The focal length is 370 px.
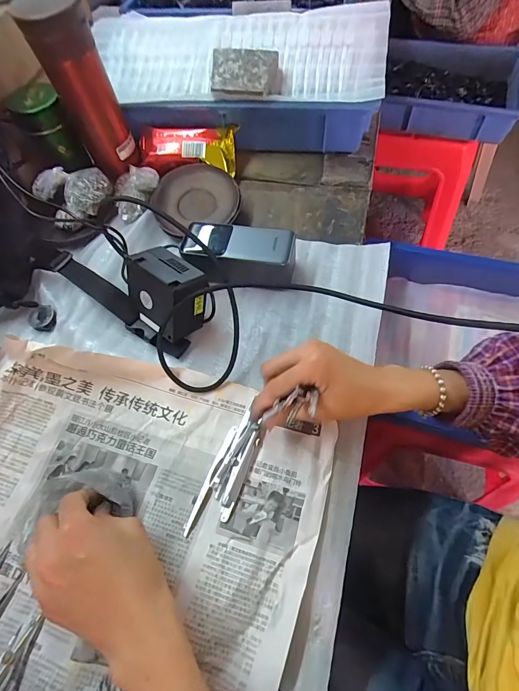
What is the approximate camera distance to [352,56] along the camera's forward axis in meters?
0.477

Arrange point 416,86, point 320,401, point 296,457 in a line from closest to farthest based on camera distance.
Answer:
point 320,401
point 296,457
point 416,86

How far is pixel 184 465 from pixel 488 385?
0.277 meters

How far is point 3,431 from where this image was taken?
35.1cm

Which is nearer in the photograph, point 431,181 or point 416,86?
point 416,86

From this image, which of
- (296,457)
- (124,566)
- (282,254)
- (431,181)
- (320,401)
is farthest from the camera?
(431,181)

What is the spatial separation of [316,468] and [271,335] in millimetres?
146

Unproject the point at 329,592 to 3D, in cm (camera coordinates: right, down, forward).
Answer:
(5.6, 19.6, 29.0)

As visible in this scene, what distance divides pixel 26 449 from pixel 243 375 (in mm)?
219

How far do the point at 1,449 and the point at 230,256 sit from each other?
294 mm

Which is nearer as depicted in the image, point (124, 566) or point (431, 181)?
point (124, 566)

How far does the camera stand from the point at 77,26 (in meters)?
0.387

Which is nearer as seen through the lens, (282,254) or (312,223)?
(282,254)

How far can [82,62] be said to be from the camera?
415 millimetres

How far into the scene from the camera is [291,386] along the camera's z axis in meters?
0.304

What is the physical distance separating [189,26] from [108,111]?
7.12 inches

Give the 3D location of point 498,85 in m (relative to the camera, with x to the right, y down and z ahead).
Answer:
(0.548, -0.596, 0.837)

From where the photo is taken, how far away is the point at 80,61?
413mm

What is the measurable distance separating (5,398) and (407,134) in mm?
887

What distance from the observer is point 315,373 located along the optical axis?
11.81 inches

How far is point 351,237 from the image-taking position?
1.528 ft

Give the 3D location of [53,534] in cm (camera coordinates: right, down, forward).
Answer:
(-13.9, 12.8, 24.7)

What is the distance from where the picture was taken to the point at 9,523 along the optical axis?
32.1 cm
